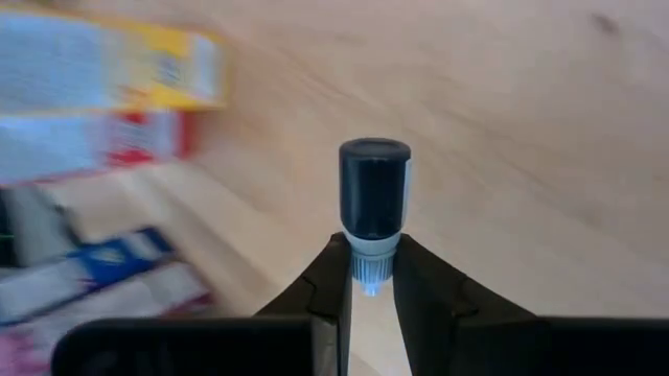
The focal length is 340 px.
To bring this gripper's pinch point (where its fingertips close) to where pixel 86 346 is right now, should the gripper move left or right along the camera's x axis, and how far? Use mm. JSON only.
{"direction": "left", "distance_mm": 37}

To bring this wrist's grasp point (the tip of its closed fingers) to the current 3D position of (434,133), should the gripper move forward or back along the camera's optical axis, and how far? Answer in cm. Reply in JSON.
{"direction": "forward", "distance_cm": 3.5}

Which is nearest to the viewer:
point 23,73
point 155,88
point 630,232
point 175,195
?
point 630,232

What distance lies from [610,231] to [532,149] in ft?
0.12

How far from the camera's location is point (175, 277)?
0.27 meters

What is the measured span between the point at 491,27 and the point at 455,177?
5.8cm

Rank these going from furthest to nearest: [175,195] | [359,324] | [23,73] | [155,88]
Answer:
[175,195] → [359,324] → [155,88] → [23,73]

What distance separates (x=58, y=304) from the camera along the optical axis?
225 mm

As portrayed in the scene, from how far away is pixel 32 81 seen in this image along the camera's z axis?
0.453 ft

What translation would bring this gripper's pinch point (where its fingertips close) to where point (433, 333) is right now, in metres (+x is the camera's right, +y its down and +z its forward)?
(0.009, 0.010, -0.042)

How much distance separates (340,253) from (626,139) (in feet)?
0.33

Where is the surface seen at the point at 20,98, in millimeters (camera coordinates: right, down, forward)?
(-133, -39, 142)

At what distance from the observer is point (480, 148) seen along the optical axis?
0.14 meters

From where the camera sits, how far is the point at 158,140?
211 millimetres

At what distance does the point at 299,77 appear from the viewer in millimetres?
177

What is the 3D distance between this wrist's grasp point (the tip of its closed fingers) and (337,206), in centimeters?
7.7

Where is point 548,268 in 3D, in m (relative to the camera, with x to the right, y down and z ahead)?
(0.084, 0.031, 0.132)

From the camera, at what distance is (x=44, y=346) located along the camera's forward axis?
0.676 feet

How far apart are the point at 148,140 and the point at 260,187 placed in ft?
0.24

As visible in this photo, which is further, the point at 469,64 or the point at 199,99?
the point at 199,99

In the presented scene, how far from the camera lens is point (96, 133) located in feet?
0.59

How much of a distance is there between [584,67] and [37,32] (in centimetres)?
20.0

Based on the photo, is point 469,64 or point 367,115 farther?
point 367,115

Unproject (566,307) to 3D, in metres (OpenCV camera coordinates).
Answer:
(0.091, 0.047, 0.132)

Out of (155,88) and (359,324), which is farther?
(359,324)

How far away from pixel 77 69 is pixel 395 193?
0.489 feet

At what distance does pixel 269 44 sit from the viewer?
183 mm
